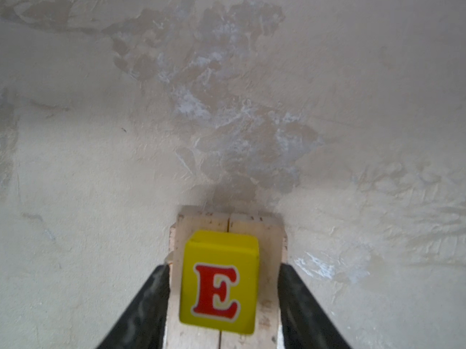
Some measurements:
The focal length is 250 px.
1. How do I reposition the tool tip sideways and up or down so it's aimed at the yellow cube near (222, 256), in millimetres?
right by 0 millimetres; up by 10 millimetres
